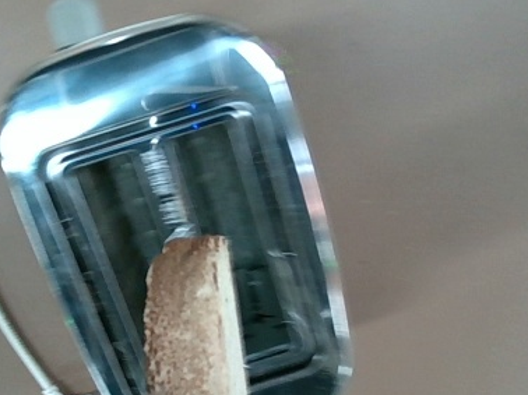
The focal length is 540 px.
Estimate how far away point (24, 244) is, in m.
0.468
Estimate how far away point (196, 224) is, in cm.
28.6
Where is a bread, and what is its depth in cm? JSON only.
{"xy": [194, 338], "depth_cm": 14.1}
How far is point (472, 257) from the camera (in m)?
0.506
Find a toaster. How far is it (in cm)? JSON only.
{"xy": [154, 133], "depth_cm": 26.8}
